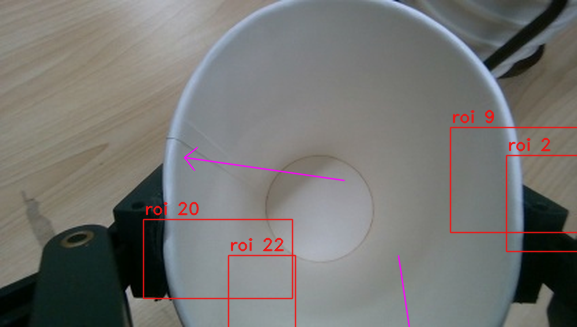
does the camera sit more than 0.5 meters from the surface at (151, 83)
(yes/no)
no
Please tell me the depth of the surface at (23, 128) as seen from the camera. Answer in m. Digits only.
0.188
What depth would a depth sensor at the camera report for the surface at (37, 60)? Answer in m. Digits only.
0.208
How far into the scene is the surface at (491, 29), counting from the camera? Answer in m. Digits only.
0.231
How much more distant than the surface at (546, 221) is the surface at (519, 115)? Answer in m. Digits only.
0.180
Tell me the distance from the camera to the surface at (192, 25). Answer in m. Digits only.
0.239
